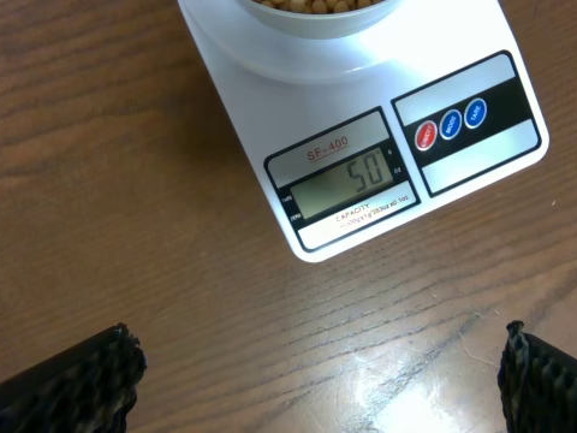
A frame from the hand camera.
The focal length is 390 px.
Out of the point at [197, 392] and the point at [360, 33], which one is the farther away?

The point at [197, 392].

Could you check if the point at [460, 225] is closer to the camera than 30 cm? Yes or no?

Yes.

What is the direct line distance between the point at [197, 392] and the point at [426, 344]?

Approx. 13.4 cm.

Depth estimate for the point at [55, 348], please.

Approx. 23.5 cm.

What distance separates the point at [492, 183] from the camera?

Approx. 21.3 cm.

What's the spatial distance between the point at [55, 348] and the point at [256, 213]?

Approx. 13.9 cm.

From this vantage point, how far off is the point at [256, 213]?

Approx. 22.5 cm.

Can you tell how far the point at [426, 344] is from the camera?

Approx. 21.7 cm.

